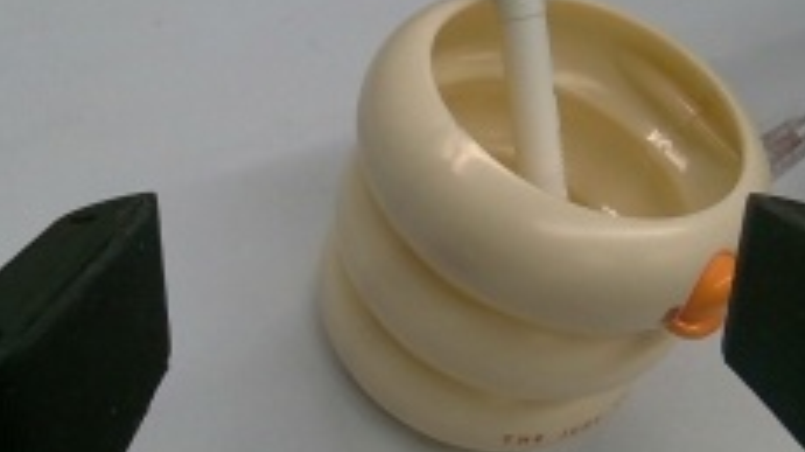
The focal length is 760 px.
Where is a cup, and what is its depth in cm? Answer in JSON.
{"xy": [509, 292], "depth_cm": 16.0}
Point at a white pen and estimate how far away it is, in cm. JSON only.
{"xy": [792, 138], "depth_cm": 34.4}
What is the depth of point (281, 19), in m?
0.33
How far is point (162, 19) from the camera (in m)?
0.31
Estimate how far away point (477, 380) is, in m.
0.18
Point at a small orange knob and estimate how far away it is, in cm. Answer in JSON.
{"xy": [694, 320], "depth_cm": 16.4}
